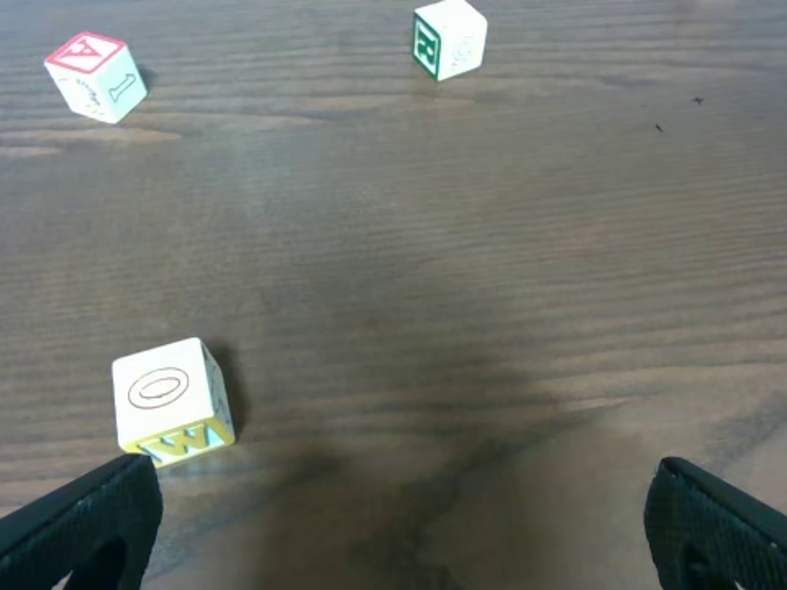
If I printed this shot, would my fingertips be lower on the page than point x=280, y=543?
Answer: no
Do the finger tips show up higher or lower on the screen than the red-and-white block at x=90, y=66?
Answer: lower
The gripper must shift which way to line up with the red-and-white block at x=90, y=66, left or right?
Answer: left
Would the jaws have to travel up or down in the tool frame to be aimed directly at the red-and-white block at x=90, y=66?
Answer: up
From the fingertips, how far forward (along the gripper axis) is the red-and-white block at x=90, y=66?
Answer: approx. 21.4 centimetres
